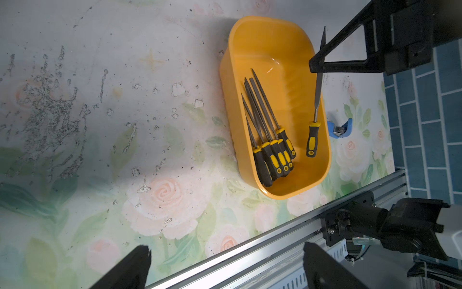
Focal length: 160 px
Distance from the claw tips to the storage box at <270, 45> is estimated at 0.29 meters.
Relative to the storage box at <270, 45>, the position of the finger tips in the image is lower.
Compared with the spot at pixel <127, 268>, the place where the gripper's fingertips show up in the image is higher.
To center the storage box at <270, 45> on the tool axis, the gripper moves 0.07 meters right and 0.12 meters up.
